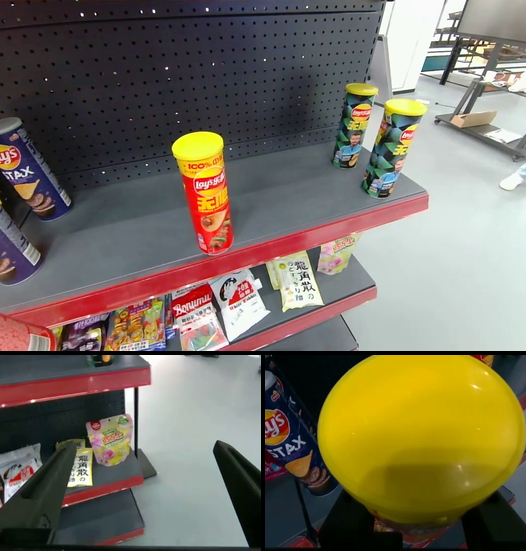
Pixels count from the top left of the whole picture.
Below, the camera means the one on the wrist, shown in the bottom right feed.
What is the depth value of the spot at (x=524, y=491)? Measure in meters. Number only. 1.182
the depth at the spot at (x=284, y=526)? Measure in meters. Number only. 0.310
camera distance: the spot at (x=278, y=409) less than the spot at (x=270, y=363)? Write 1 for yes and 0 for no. 1
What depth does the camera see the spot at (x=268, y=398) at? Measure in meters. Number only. 0.206
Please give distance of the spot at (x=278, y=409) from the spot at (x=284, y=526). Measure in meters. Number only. 0.209
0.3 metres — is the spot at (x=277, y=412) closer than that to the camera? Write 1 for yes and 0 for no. 1
